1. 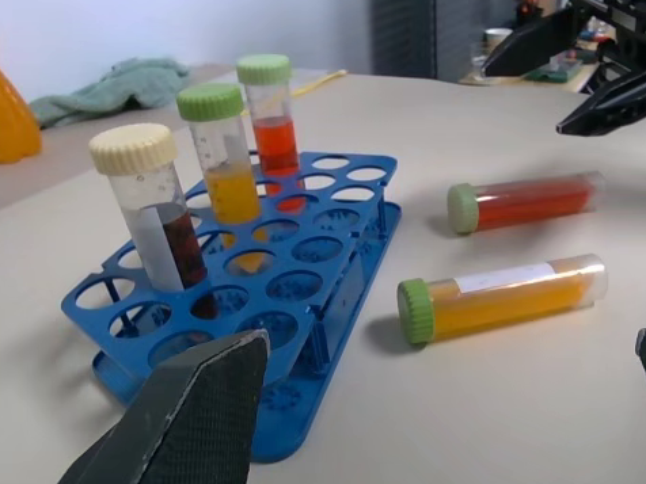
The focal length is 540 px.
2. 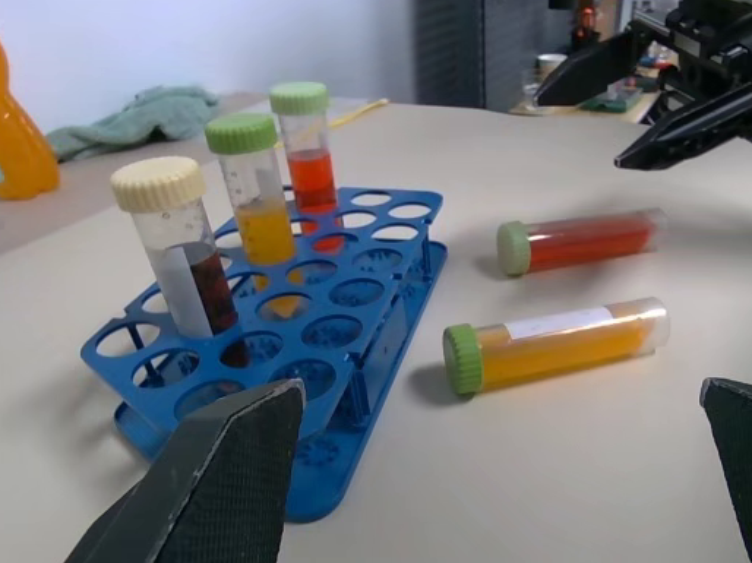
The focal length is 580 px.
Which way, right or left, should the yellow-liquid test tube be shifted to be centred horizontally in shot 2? left
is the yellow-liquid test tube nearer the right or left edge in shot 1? right
